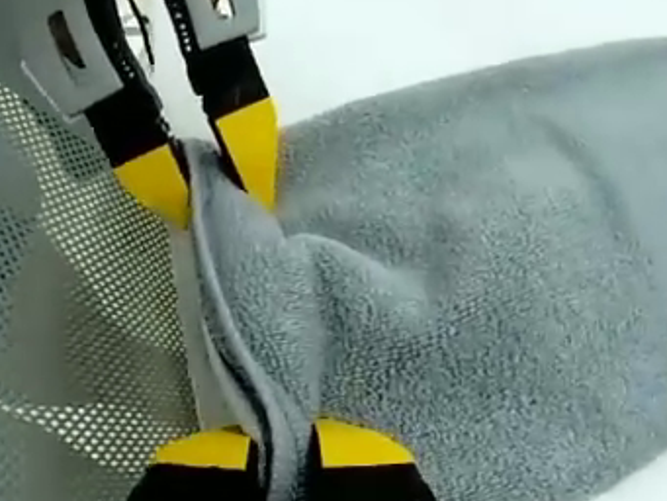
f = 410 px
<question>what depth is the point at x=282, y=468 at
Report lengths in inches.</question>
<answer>3.6 inches</answer>
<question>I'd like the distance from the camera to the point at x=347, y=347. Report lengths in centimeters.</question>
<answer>12.6 centimeters</answer>
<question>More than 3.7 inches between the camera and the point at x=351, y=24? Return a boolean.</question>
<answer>True</answer>
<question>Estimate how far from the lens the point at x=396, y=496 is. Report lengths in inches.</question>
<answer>2.9 inches</answer>
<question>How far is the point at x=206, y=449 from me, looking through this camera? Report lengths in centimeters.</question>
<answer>8.6 centimeters</answer>
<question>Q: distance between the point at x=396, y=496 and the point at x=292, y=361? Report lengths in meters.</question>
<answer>0.053 meters</answer>
